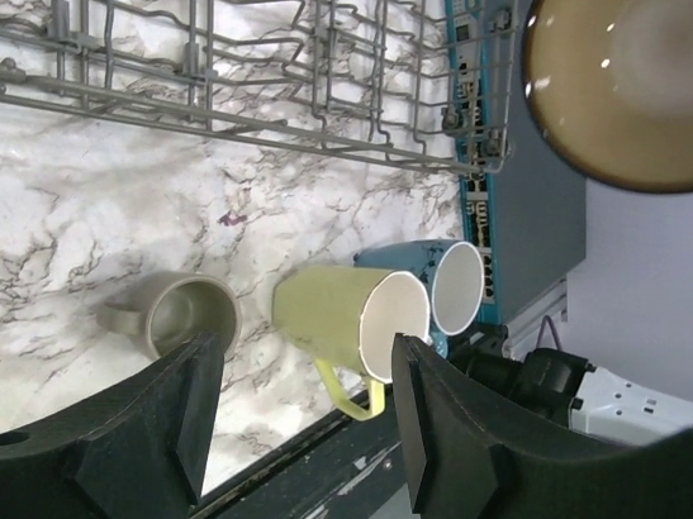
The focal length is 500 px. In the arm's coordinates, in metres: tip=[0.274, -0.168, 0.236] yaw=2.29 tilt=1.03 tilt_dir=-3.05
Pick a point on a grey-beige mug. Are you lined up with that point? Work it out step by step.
Grey-beige mug: at (174, 305)
Where the gripper would land if lowered straight down: (69, 286)
Gap right in the image ≈ 0.066 m
Gap up in the image ≈ -0.018 m
Image right, in the arm's axes = (cos(yaw), sin(yaw)) = (cos(2.29), sin(2.29)) = (-0.659, 0.752)
Image up, in the arm's axes = (-sin(yaw), cos(yaw)) = (-0.752, -0.659)
Move = gap right × image right + gap up × image up = 0.066 × (-0.659, 0.752) + (-0.018) × (-0.752, -0.659) = (-0.030, 0.061) m
New position = tip + move = (0.274, -0.168) + (-0.030, 0.061) = (0.244, -0.107) m
Length of the move = √((-0.030)² + 0.061²) = 0.068 m
Lined up (within 0.02 m)? 0.068 ≥ 0.02, so no
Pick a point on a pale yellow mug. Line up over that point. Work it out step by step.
Pale yellow mug: at (342, 314)
Where the gripper would land if lowered straight down: (69, 286)
Gap right in the image ≈ 0.150 m
Gap up in the image ≈ -0.025 m
Image right, in the arm's axes = (cos(yaw), sin(yaw)) = (cos(2.29), sin(2.29)) = (-0.659, 0.752)
Image up, in the arm's axes = (-sin(yaw), cos(yaw)) = (-0.752, -0.659)
Move = gap right × image right + gap up × image up = 0.150 × (-0.659, 0.752) + (-0.025) × (-0.752, -0.659) = (-0.080, 0.129) m
New position = tip + move = (0.274, -0.168) + (-0.080, 0.129) = (0.194, -0.039) m
Length of the move = √((-0.080)² + 0.129²) = 0.152 m
Already lined up (within 0.02 m)? 0.152 ≥ 0.02, so no
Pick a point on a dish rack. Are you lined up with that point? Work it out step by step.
Dish rack: at (328, 65)
Where the gripper would land if lowered straight down: (69, 286)
Gap right in the image ≈ 0.212 m
Gap up in the image ≈ 0.176 m
Image right, in the arm's axes = (cos(yaw), sin(yaw)) = (cos(2.29), sin(2.29)) = (-0.659, 0.752)
Image up, in the arm's axes = (-sin(yaw), cos(yaw)) = (-0.752, -0.659)
Move = gap right × image right + gap up × image up = 0.212 × (-0.659, 0.752) + 0.176 × (-0.752, -0.659) = (-0.272, 0.043) m
New position = tip + move = (0.274, -0.168) + (-0.272, 0.043) = (0.002, -0.125) m
Length of the move = √((-0.272)² + 0.043²) = 0.275 m
Lined up (within 0.02 m)? 0.275 ≥ 0.02, so no
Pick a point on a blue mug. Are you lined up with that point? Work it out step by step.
Blue mug: at (446, 265)
Where the gripper would land if lowered straight down: (69, 286)
Gap right in the image ≈ 0.293 m
Gap up in the image ≈ 0.002 m
Image right, in the arm's axes = (cos(yaw), sin(yaw)) = (cos(2.29), sin(2.29)) = (-0.659, 0.752)
Image up, in the arm's axes = (-sin(yaw), cos(yaw)) = (-0.752, -0.659)
Move = gap right × image right + gap up × image up = 0.293 × (-0.659, 0.752) + 0.002 × (-0.752, -0.659) = (-0.195, 0.219) m
New position = tip + move = (0.274, -0.168) + (-0.195, 0.219) = (0.079, 0.051) m
Length of the move = √((-0.195)² + 0.219²) = 0.293 m
Lined up (within 0.02 m)? 0.293 ≥ 0.02, so no
